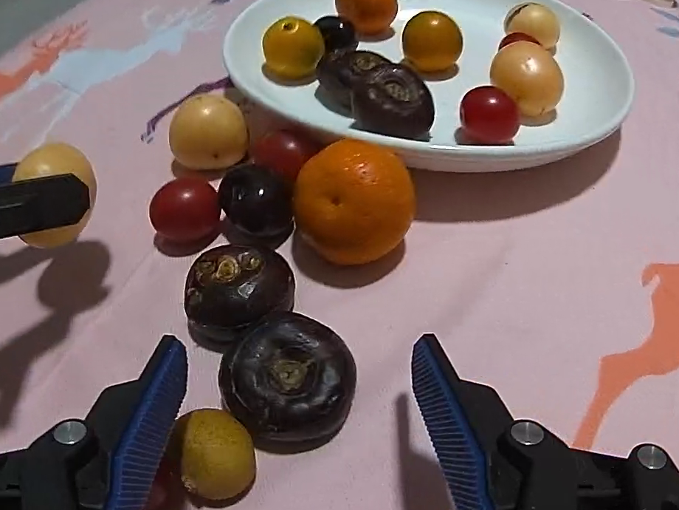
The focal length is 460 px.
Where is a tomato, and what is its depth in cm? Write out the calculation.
Pixel: (185, 209)
Opposite edges: (149, 215), (219, 205)
Span in the image = √((219 − 149)² + (215 − 205)²) = 71 px
Actual span ≈ 3.1 cm
Distance = focal length × actual span / span in the image = 460 × 3.1 / 71 = 20.1 cm
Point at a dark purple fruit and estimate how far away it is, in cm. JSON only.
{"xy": [288, 379], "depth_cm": 13.2}
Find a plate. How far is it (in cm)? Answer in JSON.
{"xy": [599, 83], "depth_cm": 22.6}
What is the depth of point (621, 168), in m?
0.20
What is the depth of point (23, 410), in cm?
14.7
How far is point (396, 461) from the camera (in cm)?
12.7
